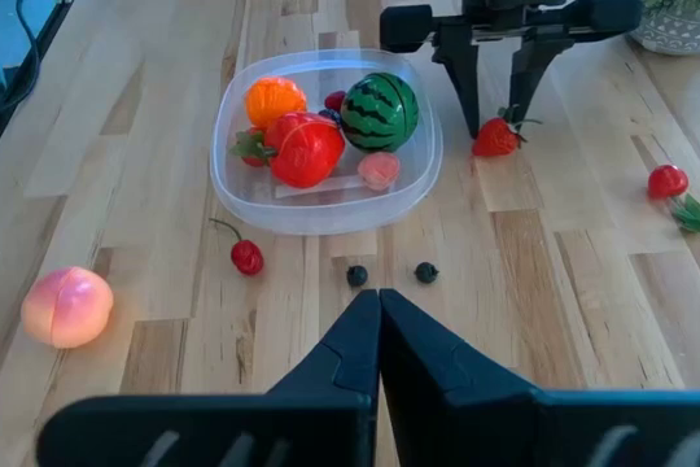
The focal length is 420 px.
hmm, the small round red tomato at <666, 179>... left of my hand or right?
Answer: right
So is the red fruit at <329, 104> left of the fingers, or right of them?
Answer: left
Which way is the strawberry at <499, 138> from the gripper, left or right?
Answer: right
How far does the hand need to go straight ahead to be even with the red fruit at <329, 104>? Answer in centimeters.
Answer: roughly 28.8cm
How far to go forward till I'm level with the strawberry at <499, 138>? Answer in centimeters.
Answer: roughly 25.0cm
